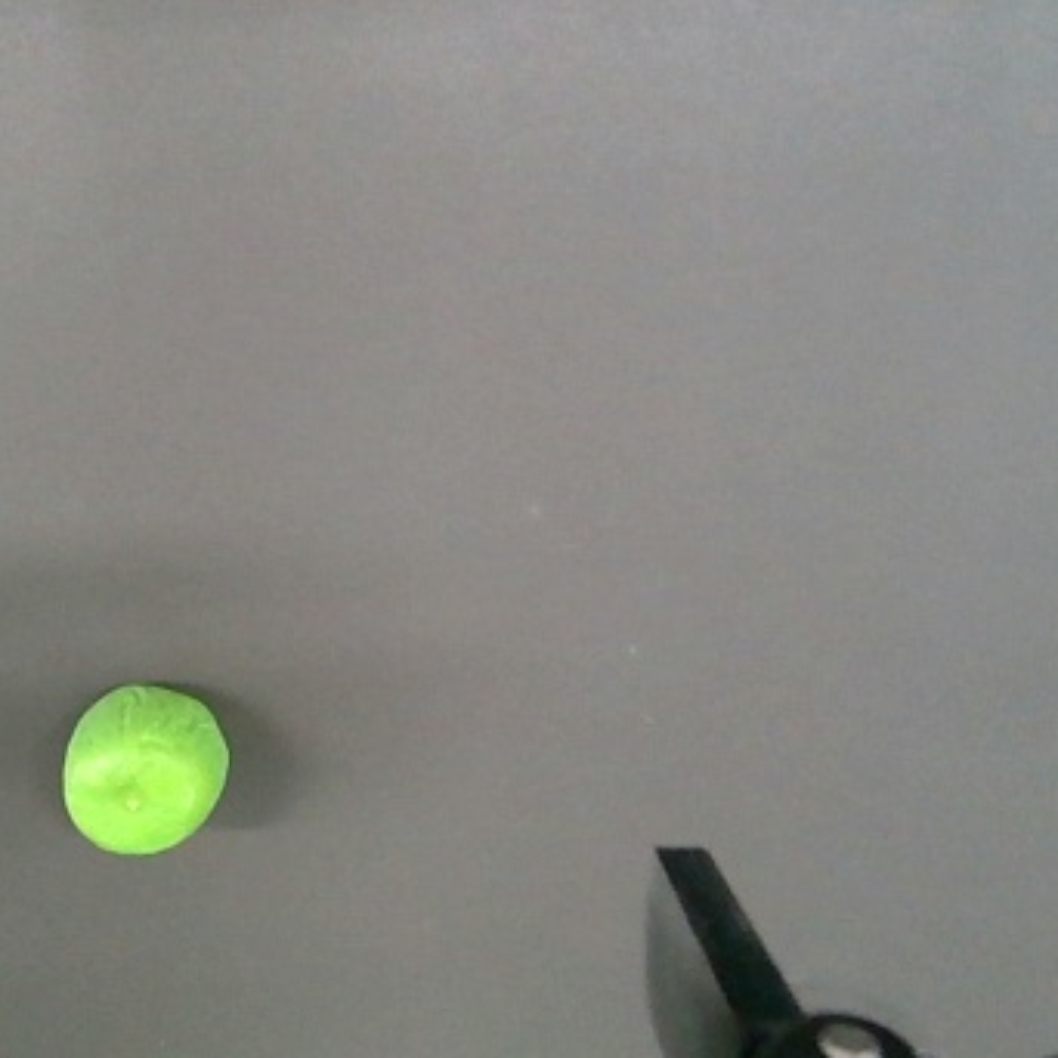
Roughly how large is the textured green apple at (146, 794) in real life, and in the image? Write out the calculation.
Real size ~ 7.8 cm
Edges: (146, 685), (146, 855)
Apparent size = 855 - 685 = 170 px
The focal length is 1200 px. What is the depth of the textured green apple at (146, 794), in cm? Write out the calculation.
Distance = focal length * real size / apparent size = 1200 * 7.8 / 170 = 55.1 cm
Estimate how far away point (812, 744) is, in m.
0.599
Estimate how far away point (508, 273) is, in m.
0.549
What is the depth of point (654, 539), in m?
0.577
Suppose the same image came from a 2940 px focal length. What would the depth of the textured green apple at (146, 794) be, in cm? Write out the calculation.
Distance = focal length * real size / apparent size = 2940 * 7.8 / 170 = 134.9 cm
